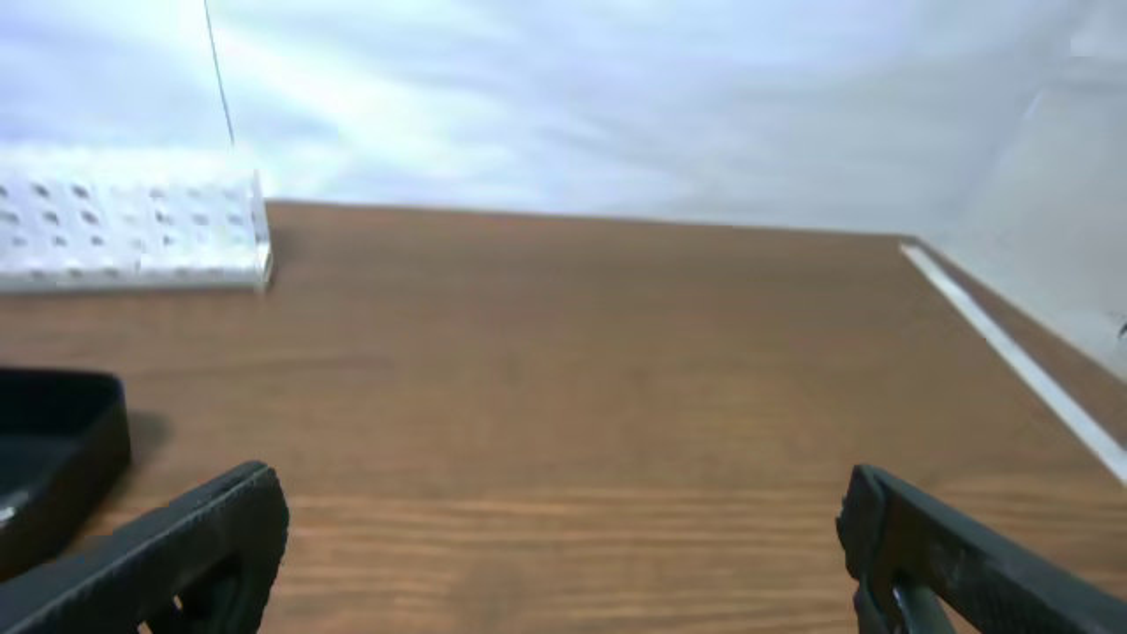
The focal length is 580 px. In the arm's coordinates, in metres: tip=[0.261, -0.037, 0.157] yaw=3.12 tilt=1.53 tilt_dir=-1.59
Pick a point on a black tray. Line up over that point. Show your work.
Black tray: pixel (64, 428)
Spot straight below the gripper: below the image
Offset right in the image ≈ -0.254 m
Offset up in the image ≈ 0.159 m
Image right, in the arm's axes = (cos(yaw), sin(yaw)) = (cos(3.12), sin(3.12)) = (-1.000, 0.022)
Image up, in the arm's axes = (-sin(yaw), cos(yaw)) = (-0.022, -1.000)
Move = offset right × image right + offset up × image up = -0.254 × (-1.000, 0.022) + 0.159 × (-0.022, -1.000) = (0.251, -0.165) m
New position = tip + move = (0.261, -0.037) + (0.251, -0.165) = (0.512, -0.202) m
Length of the move = √(0.251² + (-0.165)²) = 0.300 m
Lined up before moving (within 0.02 m)? 0.300 ≥ 0.02, so no
